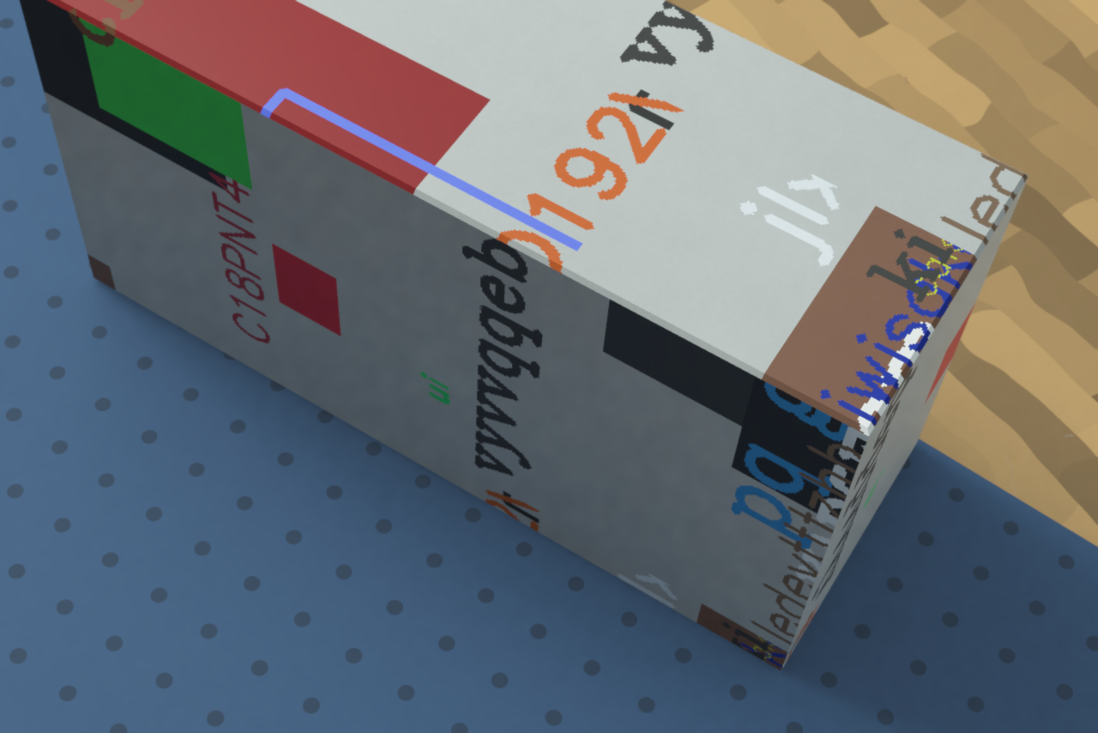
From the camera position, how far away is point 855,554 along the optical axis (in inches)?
15.33

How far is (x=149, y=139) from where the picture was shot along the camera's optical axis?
0.354 m

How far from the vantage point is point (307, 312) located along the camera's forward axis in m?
0.372

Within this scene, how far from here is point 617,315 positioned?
12.24 inches

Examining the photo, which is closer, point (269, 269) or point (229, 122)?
point (229, 122)

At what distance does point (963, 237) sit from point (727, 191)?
0.040 meters

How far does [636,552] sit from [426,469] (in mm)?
51

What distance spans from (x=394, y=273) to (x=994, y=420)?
14.3cm

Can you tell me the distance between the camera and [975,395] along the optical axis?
0.412m

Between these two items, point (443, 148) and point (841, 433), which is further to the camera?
point (443, 148)

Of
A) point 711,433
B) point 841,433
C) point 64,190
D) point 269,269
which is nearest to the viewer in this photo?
point 841,433

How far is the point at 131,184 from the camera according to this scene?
14.66 inches

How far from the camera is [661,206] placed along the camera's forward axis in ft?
1.044

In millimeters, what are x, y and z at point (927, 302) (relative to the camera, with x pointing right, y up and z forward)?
(62, 10, 310)

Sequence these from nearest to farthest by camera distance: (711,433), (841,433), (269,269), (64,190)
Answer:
1. (841,433)
2. (711,433)
3. (269,269)
4. (64,190)

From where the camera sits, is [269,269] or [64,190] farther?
[64,190]

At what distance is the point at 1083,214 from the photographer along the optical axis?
1.442 feet

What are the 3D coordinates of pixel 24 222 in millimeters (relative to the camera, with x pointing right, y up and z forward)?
(-117, 32, 424)

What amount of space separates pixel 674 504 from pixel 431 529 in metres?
0.062

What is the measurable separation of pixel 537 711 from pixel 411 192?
11.0 cm

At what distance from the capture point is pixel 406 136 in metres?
0.324

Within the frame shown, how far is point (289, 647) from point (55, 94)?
115 mm

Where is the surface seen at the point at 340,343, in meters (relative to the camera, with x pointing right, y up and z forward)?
(-0.041, 0.004, 0.374)
